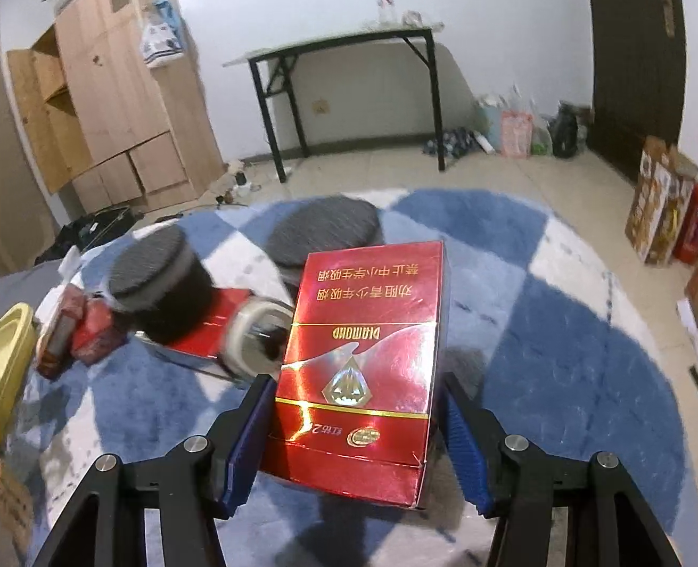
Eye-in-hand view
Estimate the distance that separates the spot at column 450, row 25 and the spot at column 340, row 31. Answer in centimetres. Estimated: 63.6 centimetres.
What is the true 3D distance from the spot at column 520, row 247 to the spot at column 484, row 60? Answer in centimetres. I get 195.6 centimetres.
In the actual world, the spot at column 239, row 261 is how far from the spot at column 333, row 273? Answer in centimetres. That's roughly 20.6 centimetres.
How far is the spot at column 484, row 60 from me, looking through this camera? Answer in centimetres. The depth is 154.1 centimetres.
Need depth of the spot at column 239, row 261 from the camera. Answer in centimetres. The depth is 30.7 centimetres.
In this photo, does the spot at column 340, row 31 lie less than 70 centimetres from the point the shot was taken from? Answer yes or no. no
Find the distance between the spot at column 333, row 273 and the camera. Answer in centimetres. Maybe 12.7 centimetres.
